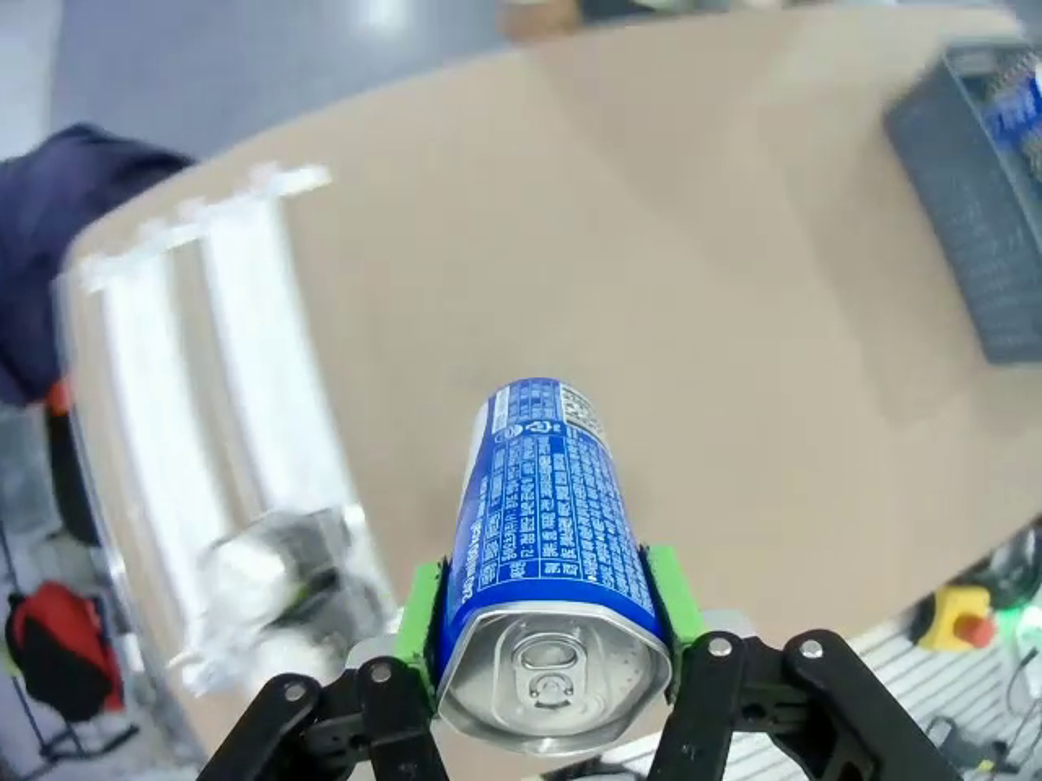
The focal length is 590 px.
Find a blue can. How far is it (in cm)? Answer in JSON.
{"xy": [551, 650], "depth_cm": 11.3}
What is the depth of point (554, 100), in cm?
45.0
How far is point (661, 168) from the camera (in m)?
0.449
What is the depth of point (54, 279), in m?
0.663
